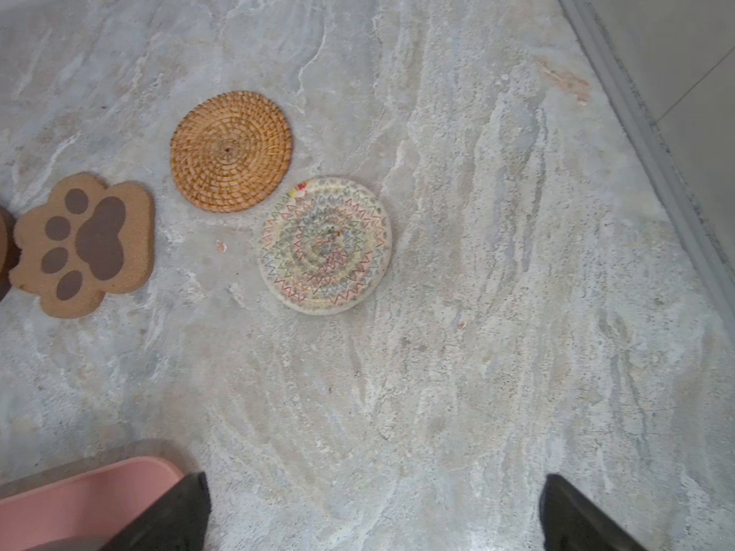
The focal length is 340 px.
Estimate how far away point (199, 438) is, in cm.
25.2
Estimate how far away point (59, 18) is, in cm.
34.1
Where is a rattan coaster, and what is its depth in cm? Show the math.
Position in the image: (233, 136)
Edge pixels: (174, 181), (287, 124)
Size in pixels = √((287 - 174)² + (181 - 124)²) = 127 px
True size ≈ 10.6 cm
Distance from the camera = focal length · true size / size in pixels = 340 · 10.6 / 127 = 28.4 cm
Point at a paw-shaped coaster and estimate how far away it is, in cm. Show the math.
Position in the image: (84, 237)
Edge pixels: (76, 316), (90, 174)
Size in pixels = √((90 - 76)² + (316 - 174)²) = 143 px
True size ≈ 11.6 cm
Distance from the camera = focal length · true size / size in pixels = 340 · 11.6 / 143 = 27.6 cm
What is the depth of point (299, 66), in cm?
30.8
